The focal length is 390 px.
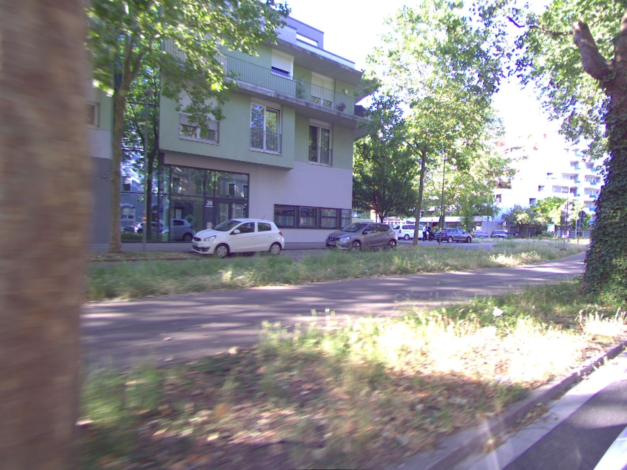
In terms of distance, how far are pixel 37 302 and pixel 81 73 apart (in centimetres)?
485

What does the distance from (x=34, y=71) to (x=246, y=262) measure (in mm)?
7668

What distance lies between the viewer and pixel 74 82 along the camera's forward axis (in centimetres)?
170

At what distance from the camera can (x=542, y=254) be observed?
1726cm

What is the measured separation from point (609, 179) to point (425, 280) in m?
4.15

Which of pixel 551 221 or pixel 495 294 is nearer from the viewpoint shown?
pixel 495 294

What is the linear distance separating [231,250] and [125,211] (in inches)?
1601

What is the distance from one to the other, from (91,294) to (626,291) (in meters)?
9.02

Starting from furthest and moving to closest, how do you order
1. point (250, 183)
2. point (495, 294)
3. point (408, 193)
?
point (408, 193) > point (250, 183) > point (495, 294)

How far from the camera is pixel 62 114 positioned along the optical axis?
5.41 ft

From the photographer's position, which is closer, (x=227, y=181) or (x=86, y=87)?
(x=86, y=87)

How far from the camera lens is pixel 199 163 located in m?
20.4

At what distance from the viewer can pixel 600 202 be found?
24.8 feet

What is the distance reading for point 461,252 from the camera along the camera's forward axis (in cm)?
1459

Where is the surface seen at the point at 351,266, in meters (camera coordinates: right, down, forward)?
(0.93, 0.73, 9.52)

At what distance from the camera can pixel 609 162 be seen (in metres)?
7.73

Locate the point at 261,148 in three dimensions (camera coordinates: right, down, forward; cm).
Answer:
(-287, -466, 2174)

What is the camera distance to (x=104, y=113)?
6.21 feet

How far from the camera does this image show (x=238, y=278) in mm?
7561

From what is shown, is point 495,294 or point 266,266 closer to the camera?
point 495,294

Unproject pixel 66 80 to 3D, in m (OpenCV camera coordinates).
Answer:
(-1.04, -0.63, 1.68)

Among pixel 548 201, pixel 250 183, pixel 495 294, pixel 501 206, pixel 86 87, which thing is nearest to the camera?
pixel 86 87

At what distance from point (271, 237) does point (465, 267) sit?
7.96 metres
